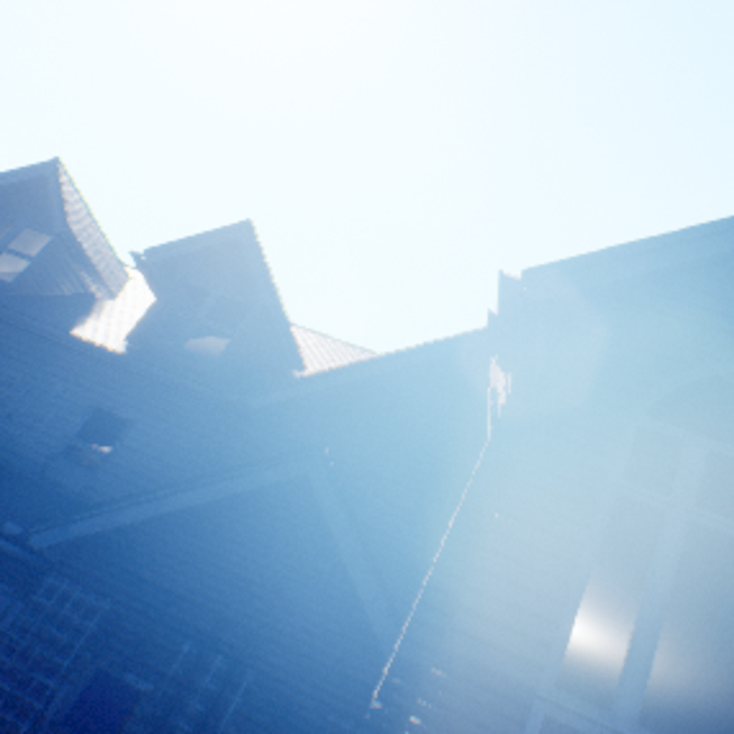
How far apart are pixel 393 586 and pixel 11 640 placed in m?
5.13

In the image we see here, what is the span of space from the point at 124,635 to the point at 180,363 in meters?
6.24

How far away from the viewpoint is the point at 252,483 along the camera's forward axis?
11.2m

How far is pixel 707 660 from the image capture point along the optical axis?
14.5 m

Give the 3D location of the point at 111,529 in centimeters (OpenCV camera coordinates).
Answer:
(-309, 193, 1120)

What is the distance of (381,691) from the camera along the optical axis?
7.74 m

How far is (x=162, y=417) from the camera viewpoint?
608 inches

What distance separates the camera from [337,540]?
10.6 meters

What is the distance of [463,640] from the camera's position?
22.0 ft

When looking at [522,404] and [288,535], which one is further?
[288,535]

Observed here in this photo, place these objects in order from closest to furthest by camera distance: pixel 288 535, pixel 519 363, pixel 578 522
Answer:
1. pixel 578 522
2. pixel 519 363
3. pixel 288 535

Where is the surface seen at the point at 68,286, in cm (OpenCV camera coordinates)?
(-647, -193, 1910)

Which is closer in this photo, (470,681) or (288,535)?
(470,681)

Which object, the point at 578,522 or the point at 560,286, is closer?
the point at 578,522

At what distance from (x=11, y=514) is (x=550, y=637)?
9.95 meters

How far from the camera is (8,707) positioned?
10.8 metres

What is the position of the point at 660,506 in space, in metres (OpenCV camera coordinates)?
(2.54, 1.17, 7.00)

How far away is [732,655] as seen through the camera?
13657 millimetres

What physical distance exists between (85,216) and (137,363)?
5.67 metres

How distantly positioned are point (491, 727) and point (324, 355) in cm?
1395

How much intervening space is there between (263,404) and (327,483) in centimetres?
410

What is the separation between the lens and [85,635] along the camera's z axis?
11027 millimetres

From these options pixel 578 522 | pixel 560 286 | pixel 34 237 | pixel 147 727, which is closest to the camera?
pixel 578 522
